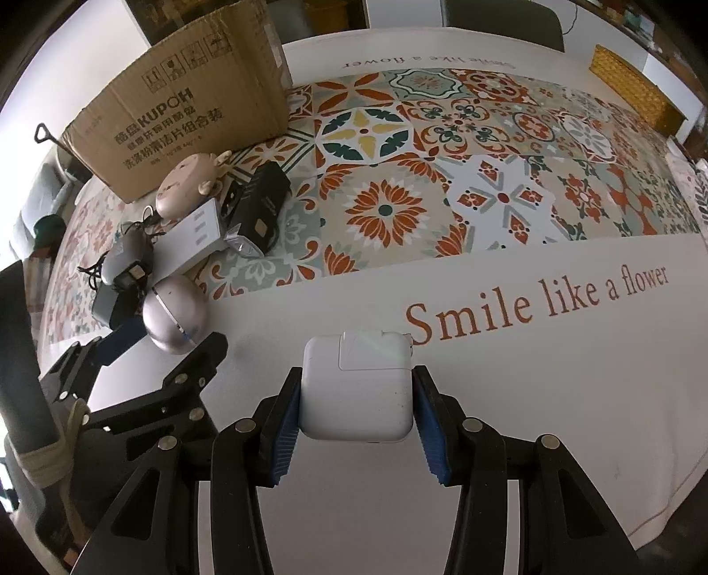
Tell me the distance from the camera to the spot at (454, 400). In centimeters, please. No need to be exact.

9

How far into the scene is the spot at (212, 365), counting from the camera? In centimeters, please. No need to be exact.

13

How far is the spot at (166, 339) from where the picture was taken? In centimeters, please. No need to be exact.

14

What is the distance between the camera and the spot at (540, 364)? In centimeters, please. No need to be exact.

13

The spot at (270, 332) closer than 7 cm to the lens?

No

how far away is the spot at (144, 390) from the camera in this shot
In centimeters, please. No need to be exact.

16

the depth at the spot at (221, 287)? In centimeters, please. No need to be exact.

18

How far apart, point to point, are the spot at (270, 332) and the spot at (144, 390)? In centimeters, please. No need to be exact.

13

